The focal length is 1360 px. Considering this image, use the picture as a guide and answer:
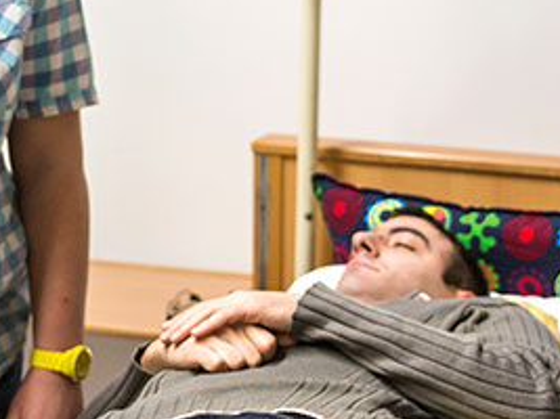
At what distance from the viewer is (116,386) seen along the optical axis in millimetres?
2107

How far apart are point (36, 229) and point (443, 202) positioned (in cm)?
100

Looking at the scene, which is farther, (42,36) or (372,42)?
(372,42)

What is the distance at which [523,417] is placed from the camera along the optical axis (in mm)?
1892

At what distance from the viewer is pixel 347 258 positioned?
263cm

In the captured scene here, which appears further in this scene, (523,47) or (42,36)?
(523,47)

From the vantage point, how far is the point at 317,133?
2726mm

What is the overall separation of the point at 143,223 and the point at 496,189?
87cm

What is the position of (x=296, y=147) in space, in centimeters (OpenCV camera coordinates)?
(3, -12, 269)

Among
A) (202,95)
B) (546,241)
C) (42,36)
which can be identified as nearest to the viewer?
(42,36)

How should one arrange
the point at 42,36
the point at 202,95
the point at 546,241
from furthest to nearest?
the point at 202,95, the point at 546,241, the point at 42,36

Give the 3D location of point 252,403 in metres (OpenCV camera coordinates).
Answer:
(-0.04, 0.26, 1.85)

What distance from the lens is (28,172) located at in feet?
6.27

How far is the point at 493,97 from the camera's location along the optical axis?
2848 millimetres

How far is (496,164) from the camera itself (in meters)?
2.65

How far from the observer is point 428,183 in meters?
2.73

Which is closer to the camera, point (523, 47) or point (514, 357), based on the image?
point (514, 357)

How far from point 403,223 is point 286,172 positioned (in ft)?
1.15

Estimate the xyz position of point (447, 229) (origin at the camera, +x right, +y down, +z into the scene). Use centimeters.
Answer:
(31, 4, 254)

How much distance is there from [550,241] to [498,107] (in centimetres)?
45

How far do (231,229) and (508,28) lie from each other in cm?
76

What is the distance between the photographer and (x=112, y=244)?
3.17 m

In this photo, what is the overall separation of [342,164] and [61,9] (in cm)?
101
